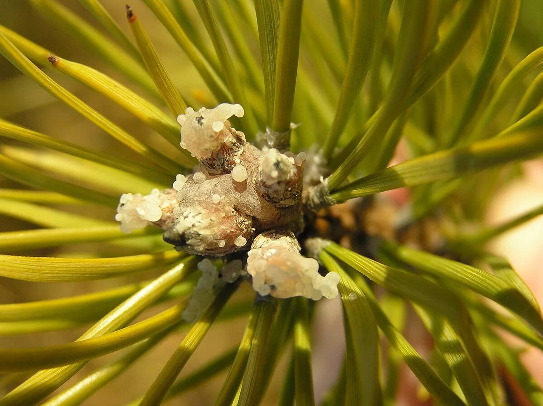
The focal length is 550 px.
Range to the resin-coated bud at 287,268 in centimeters?
=> Roughly 4.3 cm.
